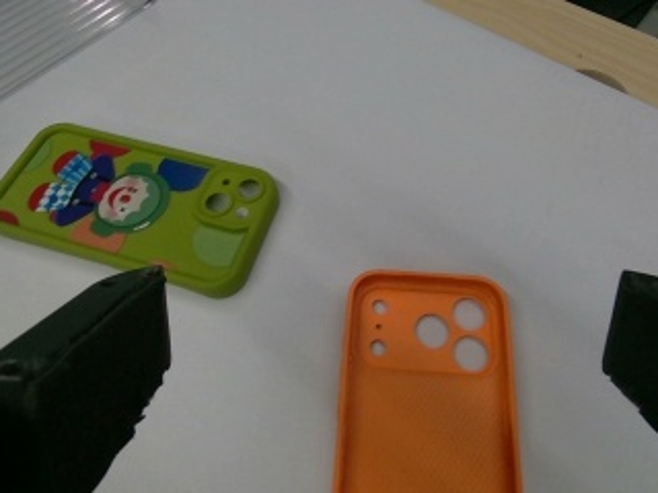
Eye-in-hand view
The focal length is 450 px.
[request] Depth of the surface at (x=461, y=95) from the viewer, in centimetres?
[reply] 28.1
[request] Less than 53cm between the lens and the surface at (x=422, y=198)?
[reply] yep
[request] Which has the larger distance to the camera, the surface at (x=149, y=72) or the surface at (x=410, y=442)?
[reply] surface at (x=149, y=72)
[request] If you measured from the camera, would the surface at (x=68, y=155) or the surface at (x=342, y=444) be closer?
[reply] surface at (x=342, y=444)
